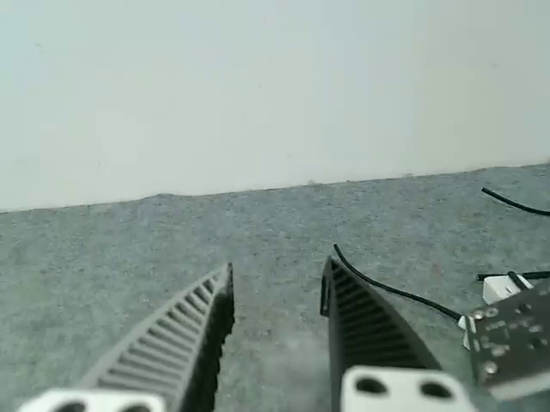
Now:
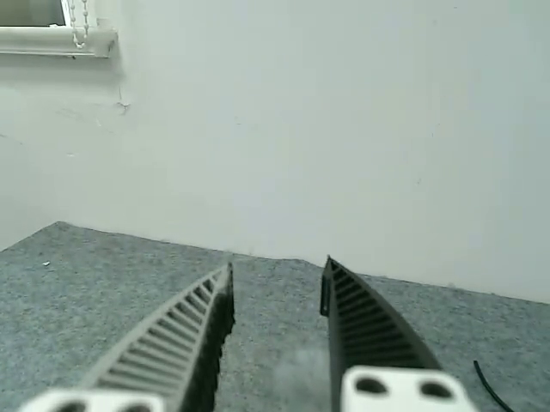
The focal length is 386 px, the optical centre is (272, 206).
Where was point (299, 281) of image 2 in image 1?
[164, 215]
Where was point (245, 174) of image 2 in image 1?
[71, 114]
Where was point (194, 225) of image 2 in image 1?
[31, 185]
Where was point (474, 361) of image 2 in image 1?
[334, 245]
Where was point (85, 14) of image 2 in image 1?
out of view
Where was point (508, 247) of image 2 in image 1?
[352, 135]
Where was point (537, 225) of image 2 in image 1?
[372, 108]
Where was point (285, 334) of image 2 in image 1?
[155, 272]
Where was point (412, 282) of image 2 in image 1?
[277, 189]
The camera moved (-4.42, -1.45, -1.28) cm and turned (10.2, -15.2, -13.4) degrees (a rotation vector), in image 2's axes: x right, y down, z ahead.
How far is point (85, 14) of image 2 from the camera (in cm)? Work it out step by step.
In image 1: out of view, so can't triangulate
Depth ≈ 46.6 cm
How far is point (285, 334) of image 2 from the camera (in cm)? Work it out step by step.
In image 1: (155, 272)
Lens distortion: small
Corrected for the turn = (155, 272) rotated by (-10.2, 15.2, 13.4) degrees = (238, 323)
Disparity in x = 238 - 285 = -47 px
Pixels from centre = 238 - 272 = -34 px
Depth = (focal length · move right - pixels from centre · move ahead) / disparity = (386 · (-4.42) - (-34) · (-1.28)) / (-47) = (-1706.12 - 43.52) / (-47) = -1749.64 / (-47) = 37.2 cm
